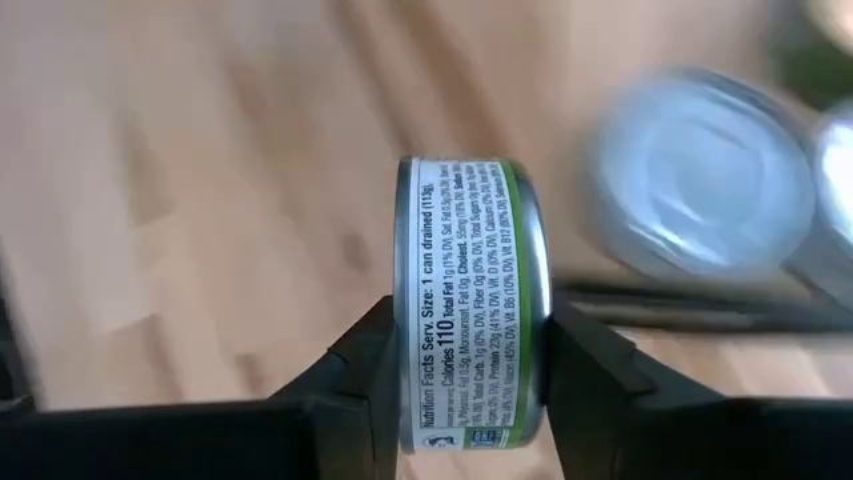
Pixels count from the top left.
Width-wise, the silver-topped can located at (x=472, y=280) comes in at 3.3 cm.
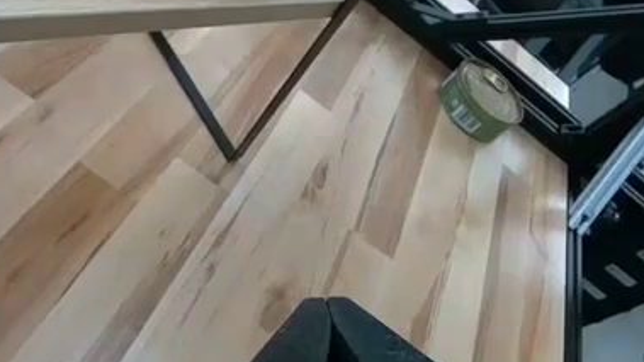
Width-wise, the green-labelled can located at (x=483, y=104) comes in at 7.9 cm.
